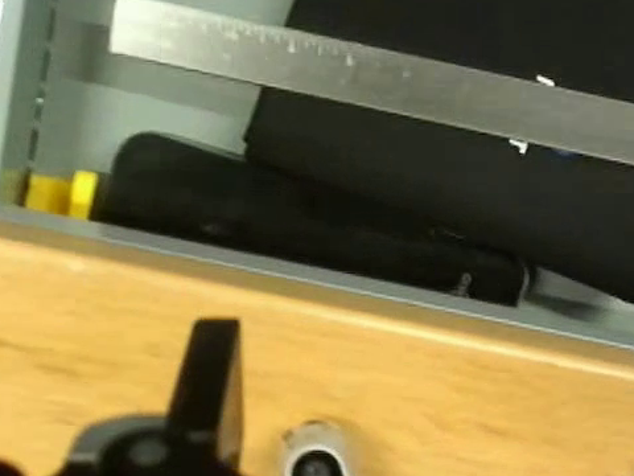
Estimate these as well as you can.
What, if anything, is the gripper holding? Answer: Nothing
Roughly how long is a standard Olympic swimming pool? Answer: 50 metres
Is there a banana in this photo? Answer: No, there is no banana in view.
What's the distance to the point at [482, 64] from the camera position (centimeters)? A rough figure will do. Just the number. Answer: 46
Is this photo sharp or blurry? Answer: Blurry
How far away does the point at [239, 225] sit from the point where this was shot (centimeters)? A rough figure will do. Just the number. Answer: 46
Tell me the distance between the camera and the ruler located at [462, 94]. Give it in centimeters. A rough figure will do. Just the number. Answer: 46
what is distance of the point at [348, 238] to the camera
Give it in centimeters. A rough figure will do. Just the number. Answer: 47
